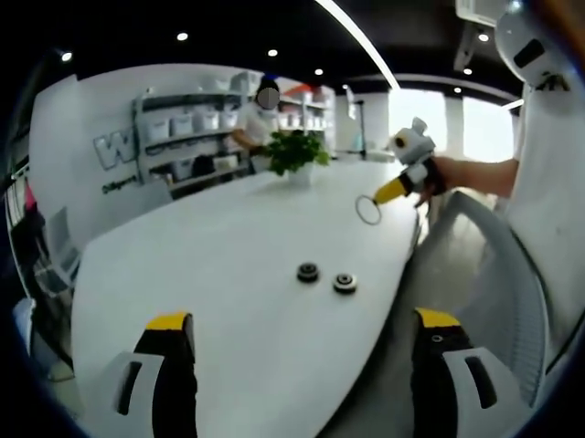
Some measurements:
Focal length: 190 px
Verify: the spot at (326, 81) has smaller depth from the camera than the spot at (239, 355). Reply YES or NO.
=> NO
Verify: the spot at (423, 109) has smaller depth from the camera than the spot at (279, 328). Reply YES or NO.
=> NO
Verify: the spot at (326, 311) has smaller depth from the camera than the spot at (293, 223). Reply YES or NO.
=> YES
